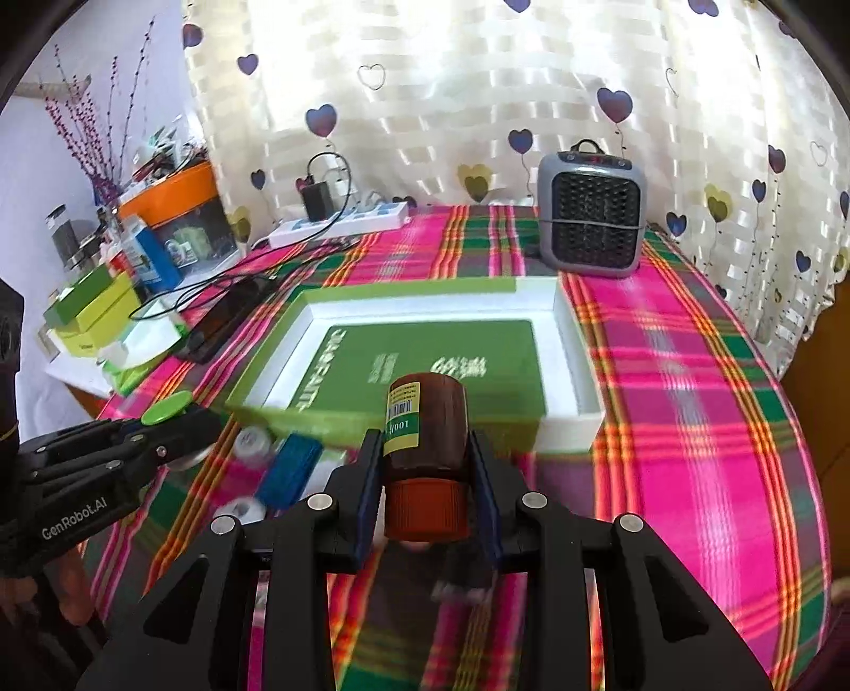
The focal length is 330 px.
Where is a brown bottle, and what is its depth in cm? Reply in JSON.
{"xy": [426, 469], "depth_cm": 9.3}
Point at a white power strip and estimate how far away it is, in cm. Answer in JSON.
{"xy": [388, 217], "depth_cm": 47.5}
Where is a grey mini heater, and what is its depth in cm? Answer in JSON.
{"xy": [591, 193], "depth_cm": 25.4}
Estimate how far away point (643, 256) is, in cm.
34.4
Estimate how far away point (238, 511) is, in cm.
15.2
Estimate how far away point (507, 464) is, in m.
0.09
